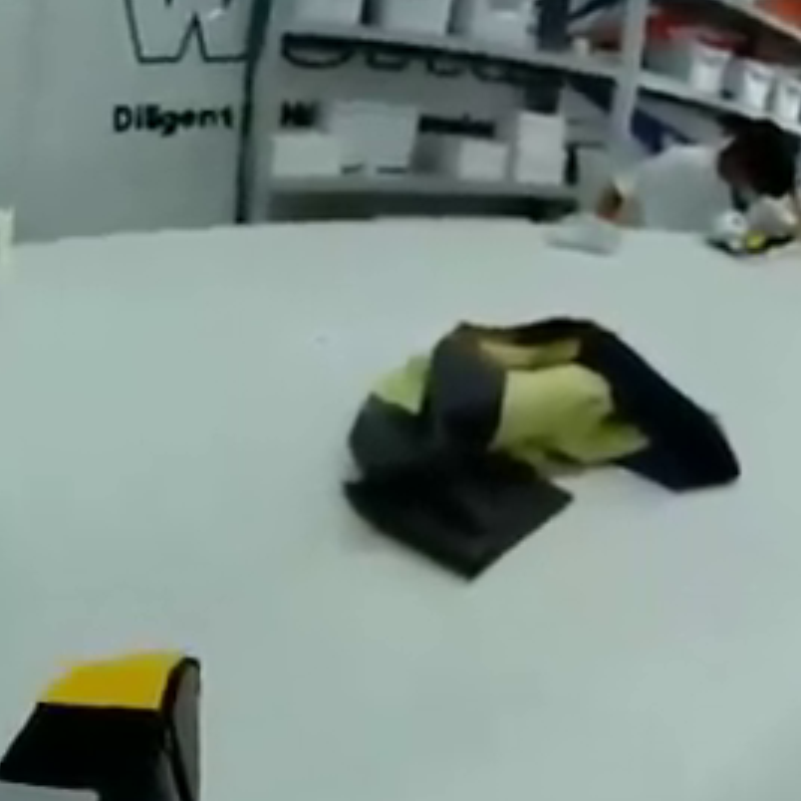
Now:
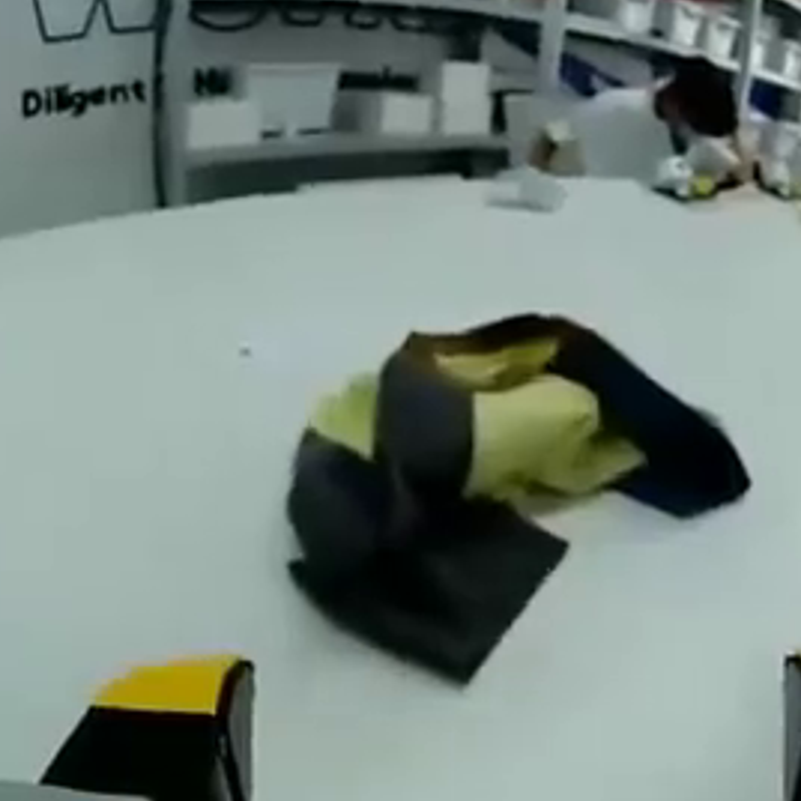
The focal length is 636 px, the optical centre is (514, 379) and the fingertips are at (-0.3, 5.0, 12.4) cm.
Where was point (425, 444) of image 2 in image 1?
[463, 401]
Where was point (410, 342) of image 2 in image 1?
[460, 329]
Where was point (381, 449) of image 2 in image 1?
[427, 406]
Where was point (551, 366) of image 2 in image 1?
[575, 358]
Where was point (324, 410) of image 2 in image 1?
[385, 381]
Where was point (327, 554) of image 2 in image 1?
[376, 472]
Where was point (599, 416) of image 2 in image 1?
[611, 400]
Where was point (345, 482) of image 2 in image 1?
[396, 426]
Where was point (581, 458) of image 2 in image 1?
[593, 433]
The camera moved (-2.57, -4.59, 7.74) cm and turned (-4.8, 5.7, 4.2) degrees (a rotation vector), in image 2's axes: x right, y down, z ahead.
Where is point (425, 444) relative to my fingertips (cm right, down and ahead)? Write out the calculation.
Match in image 1: (463, 401)
Lens distortion: small
With the camera's turn undone = (463, 401) rotated by (4.8, -5.7, -4.2) degrees = (398, 354)
Parallax in y = 354 - 444 = -90 px
Pixels from centre = 354 - 379 = -25 px
Depth = (focal length * move down - pixels from centre * move ahead) / parallax = (636 * (-4.59) - (-25) * 7.74) / (-90) = (-2919.24 - (-193.5)) / (-90) = -2725.74 / (-90) = 30.3 cm
Right of the camera = (x - centre x) * depth / focal length = (425 - 514) * 30.3 / 636 = -4.2 cm
Down from the camera = (y - centre y) * depth / focal length = (444 - 379) * 30.3 / 636 = 3.1 cm
Offset = (right, down, depth) - fingertips = (-4.2, 3.1, 30.3) - (-0.3, 5.0, 12.4) = (-3.9, -1.9, 17.9) cm
Between the fingers? no
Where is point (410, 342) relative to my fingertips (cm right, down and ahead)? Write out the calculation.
Match in image 1: (460, 329)
Lens distortion: small
With the camera's turn undone = (460, 329) rotated by (4.8, -5.7, -4.2) degrees = (389, 280)
Parallax in y = 280 - 342 = -62 px
Pixels from centre = 280 - 379 = -99 px
Depth = (focal length * move down - pixels from centre * move ahead) / parallax = (636 * (-4.59) - (-99) * 7.74) / (-62) = (-2919.24 - (-766.26)) / (-62) = -2152.98 / (-62) = 34.7 cm
Right of the camera = (x - centre x) * depth / focal length = (410 - 514) * 34.7 / 636 = -5.7 cm
Down from the camera = (y - centre y) * depth / focal length = (342 - 379) * 34.7 / 636 = -2.0 cm
Offset = (right, down, depth) - fingertips = (-5.7, -2.0, 34.7) - (-0.3, 5.0, 12.4) = (-5.4, -7.0, 22.3) cm
Between the fingers? no
